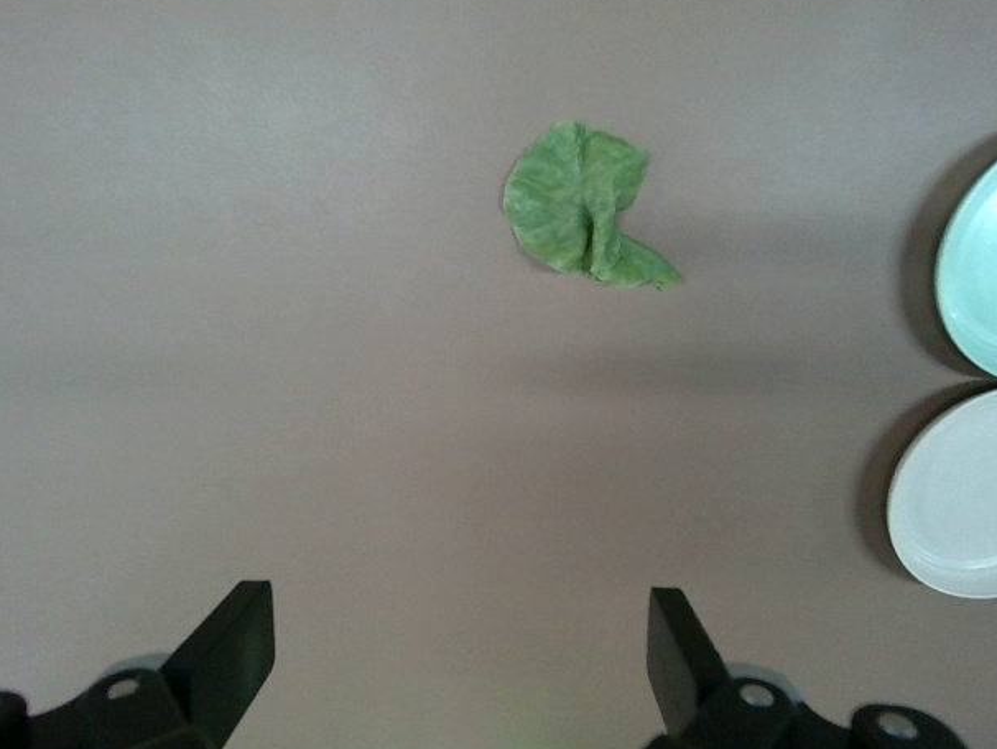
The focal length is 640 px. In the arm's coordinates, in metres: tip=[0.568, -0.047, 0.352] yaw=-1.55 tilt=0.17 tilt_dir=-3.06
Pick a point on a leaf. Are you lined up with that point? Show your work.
Leaf: at (579, 176)
Spot straight below the gripper: (483, 341)
Offset right in the picture ≈ 0.074 m
Offset up in the picture ≈ 0.123 m
Picture right, in the arm's axes = (cos(yaw), sin(yaw)) = (cos(-1.55), sin(-1.55)) = (0.021, -1.000)
Picture up, in the arm's axes = (-sin(yaw), cos(yaw)) = (1.000, 0.021)
Move = offset right × picture right + offset up × picture up = 0.074 × (0.021, -1.000) + 0.123 × (1.000, 0.021) = (0.125, -0.071) m
New position = tip + move = (0.568, -0.047) + (0.125, -0.071) = (0.693, -0.118) m
Length of the move = √(0.125² + (-0.071)²) = 0.144 m
Lined up (within 0.02 m)? 0.144 ≥ 0.02, so no
